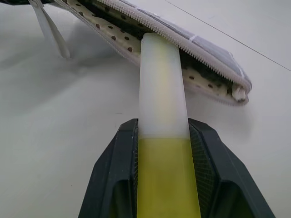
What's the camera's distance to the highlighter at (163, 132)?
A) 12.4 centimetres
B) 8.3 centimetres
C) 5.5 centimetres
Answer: B) 8.3 centimetres
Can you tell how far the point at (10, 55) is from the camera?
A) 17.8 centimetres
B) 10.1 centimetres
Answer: A) 17.8 centimetres
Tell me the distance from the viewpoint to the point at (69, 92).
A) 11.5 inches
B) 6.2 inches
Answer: B) 6.2 inches
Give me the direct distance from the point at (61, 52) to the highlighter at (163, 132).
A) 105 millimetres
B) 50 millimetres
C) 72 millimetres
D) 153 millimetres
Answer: D) 153 millimetres
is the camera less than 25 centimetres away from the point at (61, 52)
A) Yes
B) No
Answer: A) Yes
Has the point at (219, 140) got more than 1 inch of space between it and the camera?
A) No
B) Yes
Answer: B) Yes
